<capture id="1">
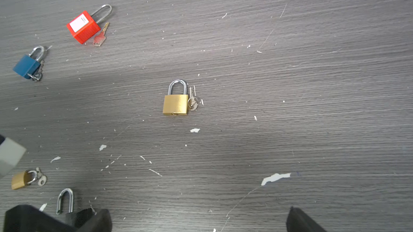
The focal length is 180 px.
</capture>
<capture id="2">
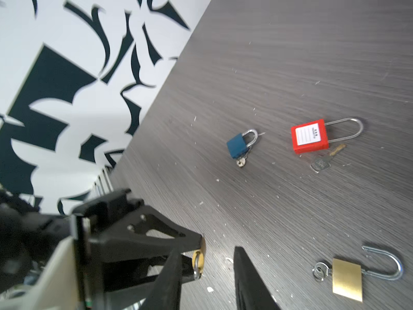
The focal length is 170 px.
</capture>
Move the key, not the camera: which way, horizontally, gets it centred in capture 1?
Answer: right
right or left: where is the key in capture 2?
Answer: right
